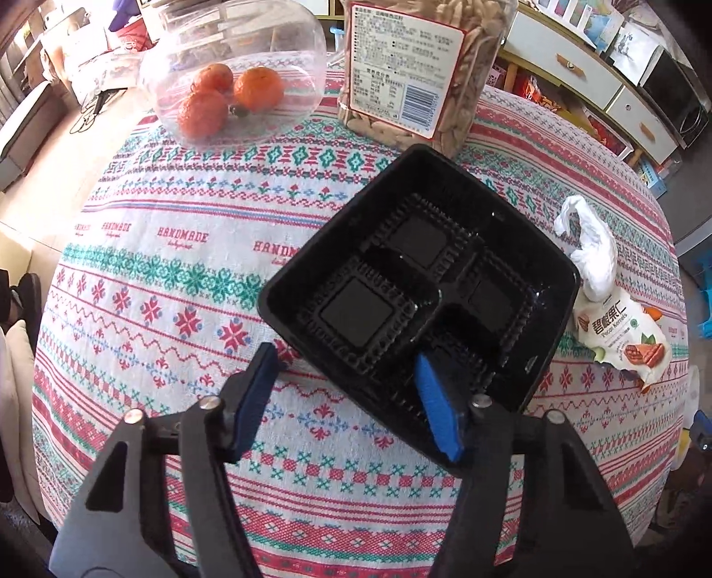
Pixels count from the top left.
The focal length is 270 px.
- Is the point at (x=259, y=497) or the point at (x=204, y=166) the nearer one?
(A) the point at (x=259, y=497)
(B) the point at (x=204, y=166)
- (A)
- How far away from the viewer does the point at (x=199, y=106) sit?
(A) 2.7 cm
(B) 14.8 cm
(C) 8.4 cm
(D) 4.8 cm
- (B)
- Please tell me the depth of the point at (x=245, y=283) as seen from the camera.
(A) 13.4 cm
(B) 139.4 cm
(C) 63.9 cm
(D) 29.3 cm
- (A)
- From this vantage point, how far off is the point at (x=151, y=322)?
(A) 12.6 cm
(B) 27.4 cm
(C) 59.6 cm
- (A)
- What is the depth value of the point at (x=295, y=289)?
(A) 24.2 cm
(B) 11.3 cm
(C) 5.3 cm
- (B)
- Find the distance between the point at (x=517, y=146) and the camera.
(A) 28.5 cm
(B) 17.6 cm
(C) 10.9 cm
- (B)
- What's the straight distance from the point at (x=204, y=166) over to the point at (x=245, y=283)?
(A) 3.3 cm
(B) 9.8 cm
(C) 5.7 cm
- (B)
